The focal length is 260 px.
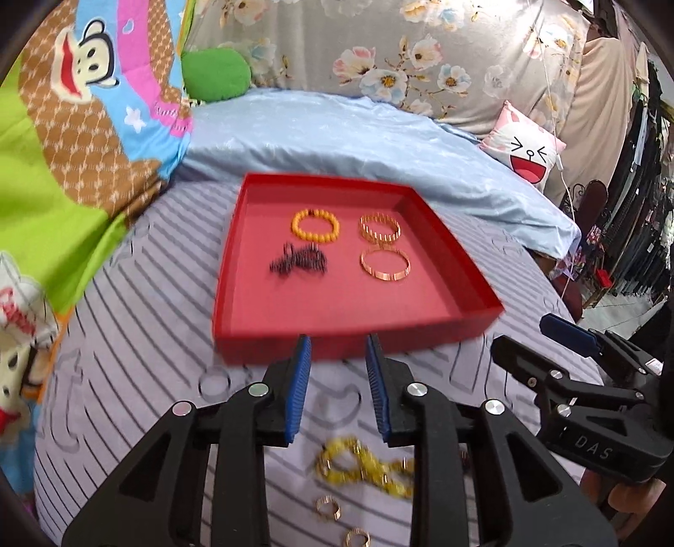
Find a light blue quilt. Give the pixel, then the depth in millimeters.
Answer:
(358, 138), 560 millimeters

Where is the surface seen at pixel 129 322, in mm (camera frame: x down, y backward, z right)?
(44, -176, -188)

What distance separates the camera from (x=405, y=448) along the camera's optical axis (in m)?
0.153

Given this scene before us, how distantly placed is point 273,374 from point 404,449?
0.437 ft

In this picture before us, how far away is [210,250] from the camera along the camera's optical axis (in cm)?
26.1

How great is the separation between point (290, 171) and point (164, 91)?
449mm

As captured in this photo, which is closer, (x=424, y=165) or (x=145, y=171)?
(x=145, y=171)

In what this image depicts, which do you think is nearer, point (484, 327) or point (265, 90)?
point (484, 327)

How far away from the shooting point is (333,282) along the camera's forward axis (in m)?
0.258

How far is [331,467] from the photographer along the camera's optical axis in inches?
5.41

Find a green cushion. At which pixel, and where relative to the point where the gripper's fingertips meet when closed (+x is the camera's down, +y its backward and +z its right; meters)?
(214, 73), offset (-0.793, -0.547, -0.463)

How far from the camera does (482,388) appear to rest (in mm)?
195

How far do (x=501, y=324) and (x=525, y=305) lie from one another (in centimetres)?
7.6

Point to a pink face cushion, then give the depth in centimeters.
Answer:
(527, 147), 82.7 centimeters

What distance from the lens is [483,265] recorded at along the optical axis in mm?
333

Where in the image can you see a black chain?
(299, 259)

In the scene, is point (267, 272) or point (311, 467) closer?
point (311, 467)

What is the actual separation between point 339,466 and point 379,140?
650 mm

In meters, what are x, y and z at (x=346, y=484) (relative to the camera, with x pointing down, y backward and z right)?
(0.140, -0.130, 0.007)

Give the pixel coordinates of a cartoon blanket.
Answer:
(84, 126)

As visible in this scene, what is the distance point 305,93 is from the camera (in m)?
0.919

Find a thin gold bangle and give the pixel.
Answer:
(384, 263)

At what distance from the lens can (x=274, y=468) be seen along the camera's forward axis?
0.130 metres
